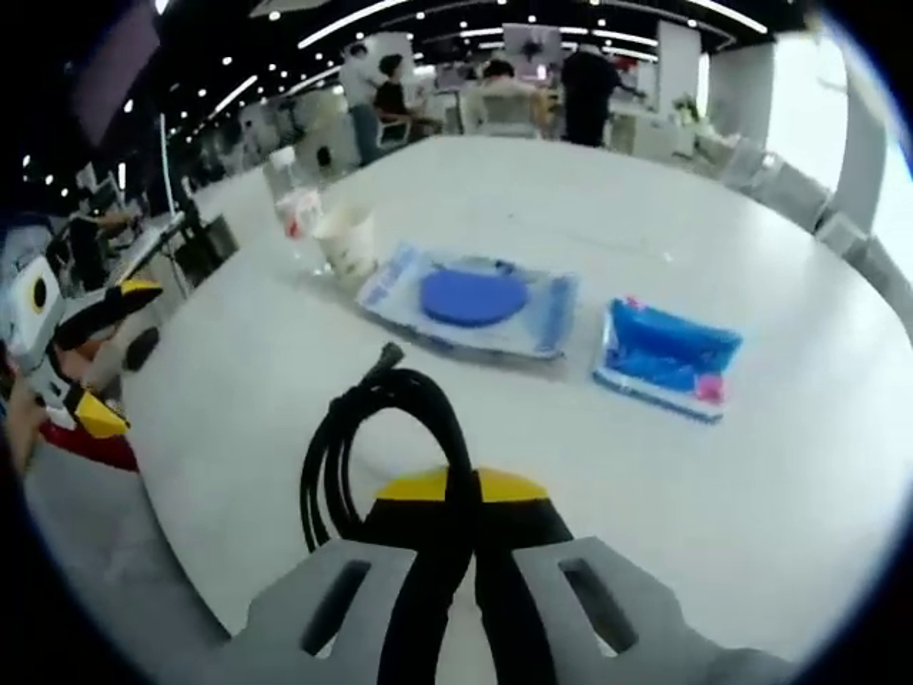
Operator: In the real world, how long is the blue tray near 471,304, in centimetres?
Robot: 10.4 centimetres.
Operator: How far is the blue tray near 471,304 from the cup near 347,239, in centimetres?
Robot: 14.5 centimetres.
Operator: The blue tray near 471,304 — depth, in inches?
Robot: 10.9 inches.
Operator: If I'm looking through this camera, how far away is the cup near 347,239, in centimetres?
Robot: 28.4 centimetres.
